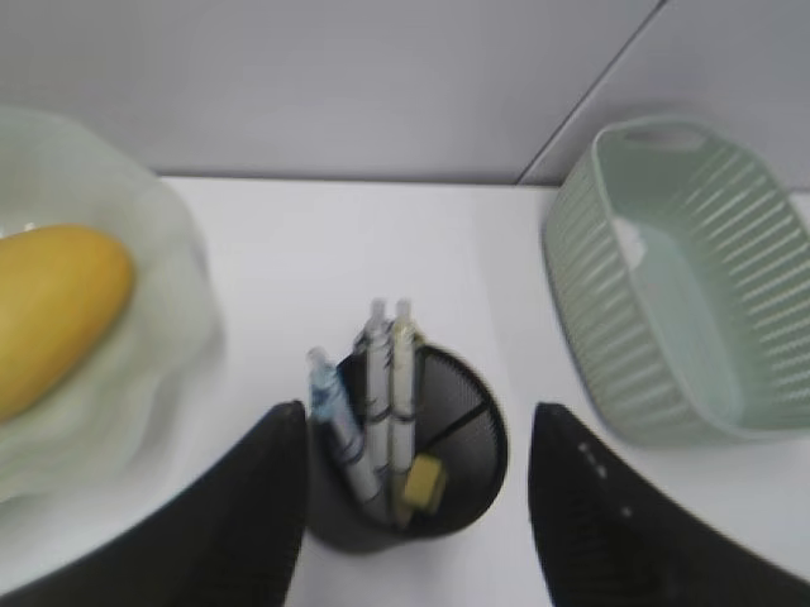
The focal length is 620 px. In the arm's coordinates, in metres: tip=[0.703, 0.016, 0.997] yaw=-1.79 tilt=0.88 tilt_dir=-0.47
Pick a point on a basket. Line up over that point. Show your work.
Basket: at (676, 243)
Going straight down, the gripper lands at: (281, 539)
Offset right in the image ≈ 0.286 m
Offset up in the image ≈ 0.226 m
Image right, in the arm's axes = (cos(yaw), sin(yaw)) = (cos(-1.79), sin(-1.79)) = (-0.217, -0.976)
Image up, in the arm's axes = (-sin(yaw), cos(yaw)) = (0.976, -0.217)
Move = offset right * image right + offset up * image up = 0.286 * (-0.217, -0.976) + 0.226 * (0.976, -0.217) = (0.159, -0.328) m
New position = tip + move = (0.703, 0.016) + (0.159, -0.328) = (0.862, -0.312) m
Length of the move = sqrt(0.159^2 + (-0.328)^2) = 0.365 m
Lined up before the move (within 0.02 m)? 0.365 >= 0.02, so no
